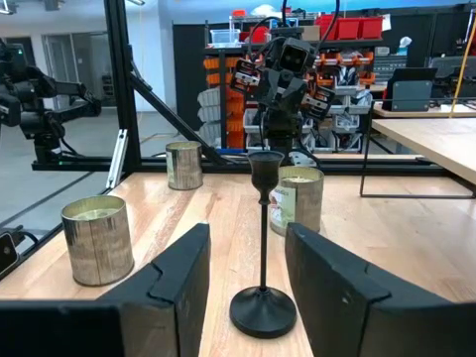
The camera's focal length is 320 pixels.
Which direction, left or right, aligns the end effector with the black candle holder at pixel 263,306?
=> Should be right.
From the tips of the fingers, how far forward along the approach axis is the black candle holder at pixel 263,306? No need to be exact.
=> 16 centimeters ahead.
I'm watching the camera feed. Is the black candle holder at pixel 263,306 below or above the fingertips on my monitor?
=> In the photo, the black candle holder at pixel 263,306 is below the fingertips.
